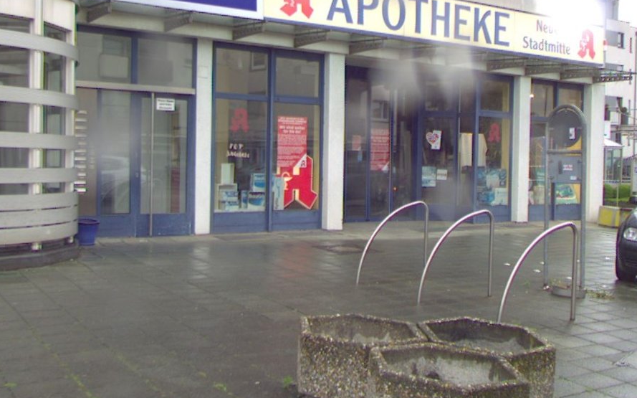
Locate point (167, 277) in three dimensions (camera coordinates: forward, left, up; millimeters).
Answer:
(7520, 1611, -807)

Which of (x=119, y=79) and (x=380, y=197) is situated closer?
(x=119, y=79)

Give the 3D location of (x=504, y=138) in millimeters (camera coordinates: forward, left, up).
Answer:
(15625, -4040, 1269)

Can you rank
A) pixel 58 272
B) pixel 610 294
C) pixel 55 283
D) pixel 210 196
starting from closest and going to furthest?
pixel 55 283 < pixel 58 272 < pixel 610 294 < pixel 210 196

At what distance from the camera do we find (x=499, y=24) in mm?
14477

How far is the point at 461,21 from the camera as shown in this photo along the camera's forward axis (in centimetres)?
1388

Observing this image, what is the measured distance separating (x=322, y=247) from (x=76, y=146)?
12.6ft

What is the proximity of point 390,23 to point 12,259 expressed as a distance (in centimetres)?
793

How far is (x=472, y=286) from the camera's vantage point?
791 cm

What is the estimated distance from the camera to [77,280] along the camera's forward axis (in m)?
7.21

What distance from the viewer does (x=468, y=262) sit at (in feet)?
32.0

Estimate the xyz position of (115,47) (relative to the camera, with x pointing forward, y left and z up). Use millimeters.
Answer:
(11925, 3484, 2490)

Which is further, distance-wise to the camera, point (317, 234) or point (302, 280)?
point (317, 234)

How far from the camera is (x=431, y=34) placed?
13482mm

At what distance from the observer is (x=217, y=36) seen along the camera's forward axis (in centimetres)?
1117

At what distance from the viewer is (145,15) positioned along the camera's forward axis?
1045cm

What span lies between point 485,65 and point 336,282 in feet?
27.1

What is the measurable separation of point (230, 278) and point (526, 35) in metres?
9.83

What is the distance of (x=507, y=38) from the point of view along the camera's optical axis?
1464 centimetres

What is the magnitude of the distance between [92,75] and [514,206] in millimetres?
9036

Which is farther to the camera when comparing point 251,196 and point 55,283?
point 251,196

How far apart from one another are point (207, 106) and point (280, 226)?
93.2 inches

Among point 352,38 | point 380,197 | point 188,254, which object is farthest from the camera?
point 380,197
